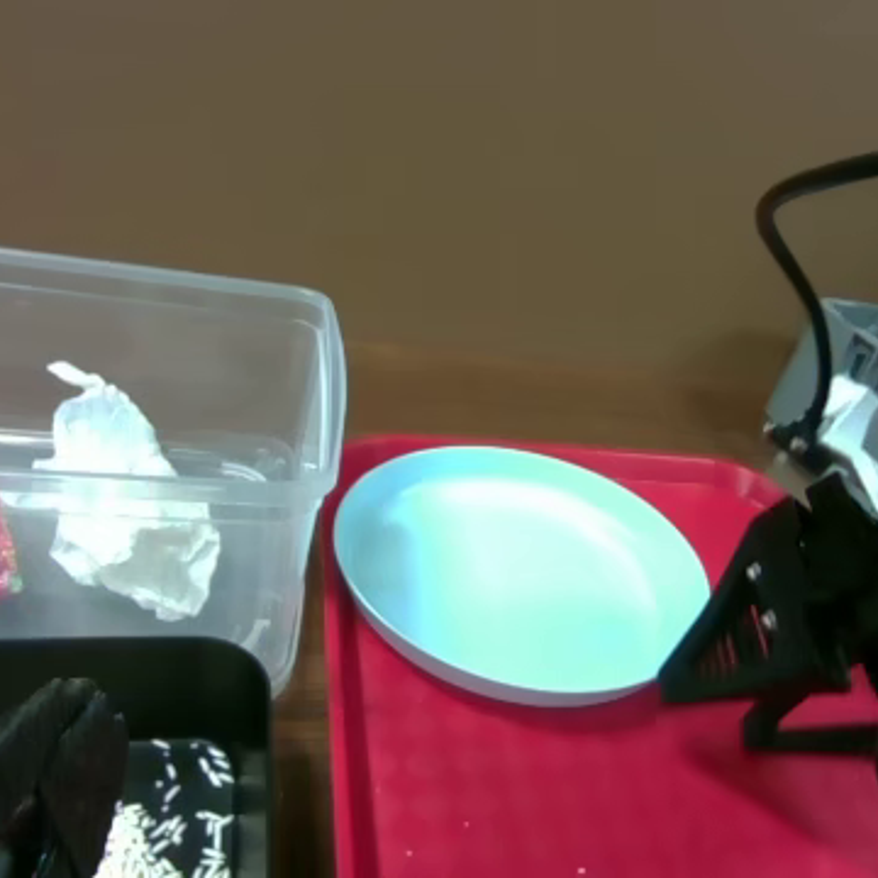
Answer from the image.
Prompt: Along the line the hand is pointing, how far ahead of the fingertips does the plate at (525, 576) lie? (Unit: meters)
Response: 0.26

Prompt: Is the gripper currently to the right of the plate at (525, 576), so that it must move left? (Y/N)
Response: N.

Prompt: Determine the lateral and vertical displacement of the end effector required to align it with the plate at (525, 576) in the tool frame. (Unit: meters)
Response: right by 0.01 and down by 0.16

